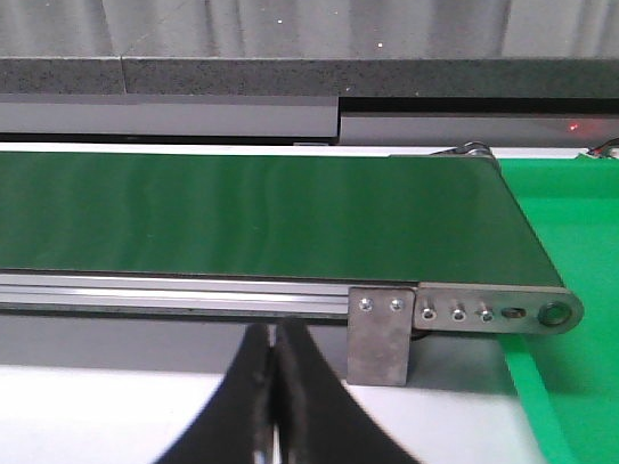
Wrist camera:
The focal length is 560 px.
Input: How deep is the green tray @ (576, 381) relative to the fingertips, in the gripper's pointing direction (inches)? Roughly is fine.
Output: 7 in.
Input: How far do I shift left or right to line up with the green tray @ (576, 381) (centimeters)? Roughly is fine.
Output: Right 17 cm.
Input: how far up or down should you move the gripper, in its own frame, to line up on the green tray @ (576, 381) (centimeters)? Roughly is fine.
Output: Down 13 cm.
